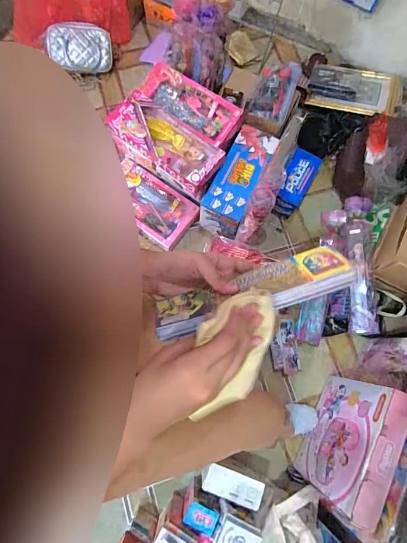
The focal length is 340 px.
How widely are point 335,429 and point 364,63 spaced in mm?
1352

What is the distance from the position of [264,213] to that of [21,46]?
4.417 feet

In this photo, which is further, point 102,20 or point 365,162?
point 102,20

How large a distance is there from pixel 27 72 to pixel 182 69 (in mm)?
745

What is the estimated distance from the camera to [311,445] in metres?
0.947

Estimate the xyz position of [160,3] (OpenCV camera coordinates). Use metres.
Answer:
(-0.169, -1.052, 1.346)

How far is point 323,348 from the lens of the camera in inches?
42.30

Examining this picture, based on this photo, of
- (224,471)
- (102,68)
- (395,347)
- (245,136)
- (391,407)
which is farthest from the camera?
(102,68)

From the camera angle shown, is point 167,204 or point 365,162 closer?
point 365,162

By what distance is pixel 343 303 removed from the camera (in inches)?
41.33

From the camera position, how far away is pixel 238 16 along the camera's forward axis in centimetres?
137.4

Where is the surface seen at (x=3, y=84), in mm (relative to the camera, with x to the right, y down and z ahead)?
(-822, -764, 1402)

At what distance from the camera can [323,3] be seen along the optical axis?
1226 millimetres

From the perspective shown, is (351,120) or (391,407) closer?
(391,407)

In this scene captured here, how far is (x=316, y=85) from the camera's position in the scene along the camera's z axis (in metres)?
1.248

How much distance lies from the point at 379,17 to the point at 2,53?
4.846ft

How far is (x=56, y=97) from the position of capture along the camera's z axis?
4.718 ft

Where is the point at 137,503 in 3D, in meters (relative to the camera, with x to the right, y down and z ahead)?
(-0.184, 0.645, 0.952)

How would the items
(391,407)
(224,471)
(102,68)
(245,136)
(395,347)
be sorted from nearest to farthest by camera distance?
1. (391,407)
2. (224,471)
3. (395,347)
4. (245,136)
5. (102,68)

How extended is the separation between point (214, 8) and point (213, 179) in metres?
0.451

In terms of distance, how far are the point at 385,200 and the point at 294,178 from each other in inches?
12.50

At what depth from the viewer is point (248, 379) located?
40.1 cm

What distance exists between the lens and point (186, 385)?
279mm
